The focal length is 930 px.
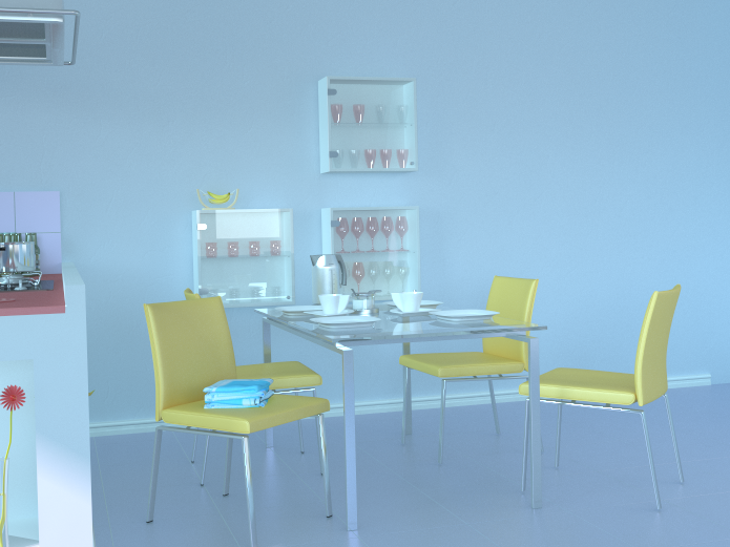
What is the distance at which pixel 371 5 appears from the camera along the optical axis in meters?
4.57

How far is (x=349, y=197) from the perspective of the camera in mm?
4578

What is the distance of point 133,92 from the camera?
423 centimetres

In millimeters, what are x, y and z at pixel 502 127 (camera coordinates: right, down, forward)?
(709, -755, 4824)

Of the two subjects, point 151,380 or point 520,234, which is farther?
point 520,234

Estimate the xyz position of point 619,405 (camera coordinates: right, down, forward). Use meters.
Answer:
(1.27, 0.66, 4.73)

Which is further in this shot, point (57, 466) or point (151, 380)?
point (151, 380)

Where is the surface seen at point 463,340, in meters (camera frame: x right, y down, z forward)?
(0.50, 0.34, 4.81)

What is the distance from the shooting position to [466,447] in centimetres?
391

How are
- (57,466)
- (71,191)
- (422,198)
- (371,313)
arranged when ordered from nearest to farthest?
(57,466) < (371,313) < (71,191) < (422,198)

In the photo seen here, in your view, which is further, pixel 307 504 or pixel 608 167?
pixel 608 167

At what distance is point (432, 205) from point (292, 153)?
77 cm

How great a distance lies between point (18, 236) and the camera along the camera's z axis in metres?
3.90

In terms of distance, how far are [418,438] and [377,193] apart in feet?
4.09

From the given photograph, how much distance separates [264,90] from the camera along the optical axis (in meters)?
4.42

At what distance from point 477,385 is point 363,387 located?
0.61m

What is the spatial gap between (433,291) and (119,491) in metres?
1.99

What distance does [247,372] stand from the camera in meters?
3.62

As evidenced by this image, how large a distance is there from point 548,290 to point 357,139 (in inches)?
53.0

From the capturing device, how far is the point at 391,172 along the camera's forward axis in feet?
15.1

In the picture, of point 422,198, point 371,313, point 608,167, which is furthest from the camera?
point 608,167

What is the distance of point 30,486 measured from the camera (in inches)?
103

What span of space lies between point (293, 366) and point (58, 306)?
151 cm
